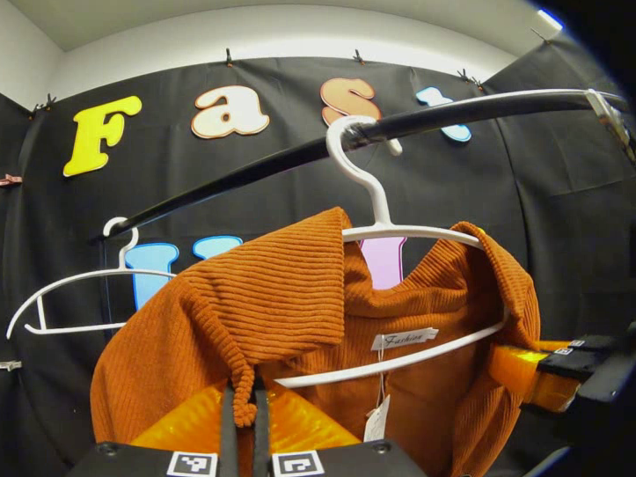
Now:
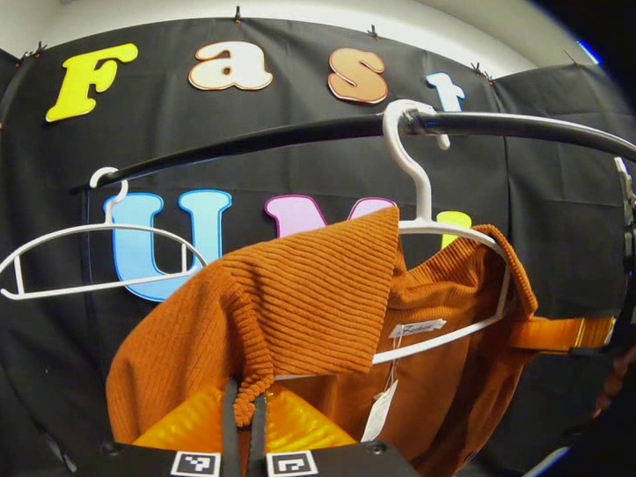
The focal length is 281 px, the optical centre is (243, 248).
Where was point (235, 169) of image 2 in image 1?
[244, 214]
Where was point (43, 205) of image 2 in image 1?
[66, 257]
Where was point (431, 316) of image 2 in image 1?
[417, 324]
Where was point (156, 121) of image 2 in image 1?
[165, 172]
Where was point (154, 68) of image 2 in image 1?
[158, 119]
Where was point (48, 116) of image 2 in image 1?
[66, 171]
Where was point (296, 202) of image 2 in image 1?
hidden
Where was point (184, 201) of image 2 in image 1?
[198, 248]
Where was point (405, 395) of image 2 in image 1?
[405, 412]
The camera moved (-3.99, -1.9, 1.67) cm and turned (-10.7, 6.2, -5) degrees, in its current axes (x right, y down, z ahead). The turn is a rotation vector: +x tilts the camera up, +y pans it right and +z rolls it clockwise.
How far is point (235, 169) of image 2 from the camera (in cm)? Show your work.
Same point in image 1: (244, 214)
Lens distortion: too large to triangulate
Estimated depth ≈ 67.1 cm
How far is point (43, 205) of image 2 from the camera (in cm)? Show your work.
Same point in image 1: (66, 257)
Lens distortion: too large to triangulate
Estimated depth ≈ 65.0 cm
